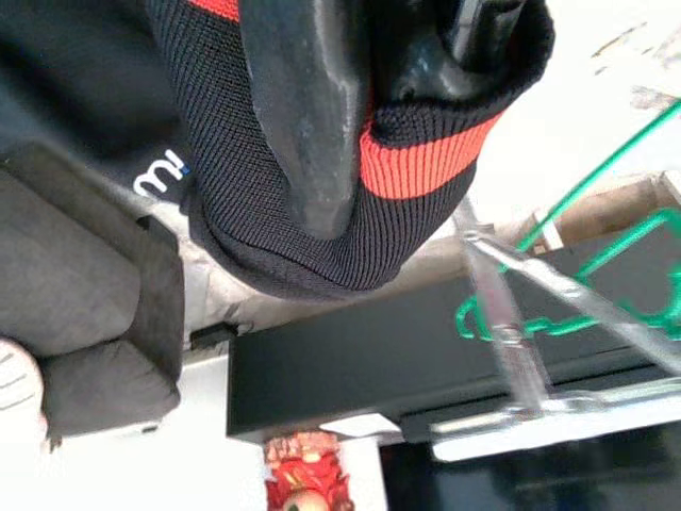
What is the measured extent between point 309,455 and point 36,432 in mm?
684

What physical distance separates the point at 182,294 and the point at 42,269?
38.7 cm

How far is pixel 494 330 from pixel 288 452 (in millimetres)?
1165

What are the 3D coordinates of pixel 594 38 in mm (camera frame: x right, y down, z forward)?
(521, -456, 879)

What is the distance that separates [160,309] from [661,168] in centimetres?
143.7

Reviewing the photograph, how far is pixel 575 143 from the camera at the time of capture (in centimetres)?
110.6

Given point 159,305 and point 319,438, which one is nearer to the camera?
point 159,305

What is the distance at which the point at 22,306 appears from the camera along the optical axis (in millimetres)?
771

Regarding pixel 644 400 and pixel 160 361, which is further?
pixel 160 361

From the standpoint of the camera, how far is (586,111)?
102.8cm

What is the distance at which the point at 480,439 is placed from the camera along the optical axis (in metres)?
0.222

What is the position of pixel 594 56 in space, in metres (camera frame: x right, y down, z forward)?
(0.542, -0.435, 0.913)

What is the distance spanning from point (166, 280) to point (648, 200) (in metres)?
1.443

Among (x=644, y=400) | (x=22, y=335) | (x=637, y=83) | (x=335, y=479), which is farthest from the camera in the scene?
(x=335, y=479)

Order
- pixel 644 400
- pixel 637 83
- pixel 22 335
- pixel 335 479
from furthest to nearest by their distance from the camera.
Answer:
pixel 335 479
pixel 637 83
pixel 22 335
pixel 644 400

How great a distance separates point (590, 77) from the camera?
951 millimetres

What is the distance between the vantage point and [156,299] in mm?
1025

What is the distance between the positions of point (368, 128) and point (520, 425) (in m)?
0.202

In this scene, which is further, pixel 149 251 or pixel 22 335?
pixel 149 251

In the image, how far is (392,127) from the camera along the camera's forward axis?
2.56 inches

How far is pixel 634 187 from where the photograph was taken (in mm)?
1296

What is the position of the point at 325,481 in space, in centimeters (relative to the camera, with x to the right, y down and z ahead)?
(-5.0, 64.9, 123.7)

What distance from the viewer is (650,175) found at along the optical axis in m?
1.252
